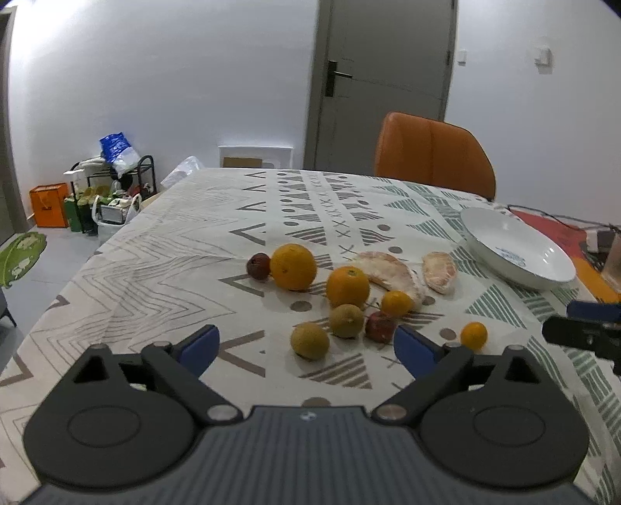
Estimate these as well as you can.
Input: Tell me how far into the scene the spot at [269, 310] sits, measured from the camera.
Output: 23.8 cm
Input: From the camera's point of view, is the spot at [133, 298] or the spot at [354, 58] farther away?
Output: the spot at [354, 58]
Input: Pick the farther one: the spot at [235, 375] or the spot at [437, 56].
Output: the spot at [437, 56]
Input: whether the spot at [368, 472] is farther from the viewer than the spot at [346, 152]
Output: no
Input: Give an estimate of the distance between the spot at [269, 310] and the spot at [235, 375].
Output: 7.1 cm
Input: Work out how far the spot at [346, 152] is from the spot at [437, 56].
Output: 93.0 cm
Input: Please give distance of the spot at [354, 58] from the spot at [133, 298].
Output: 176.1 cm
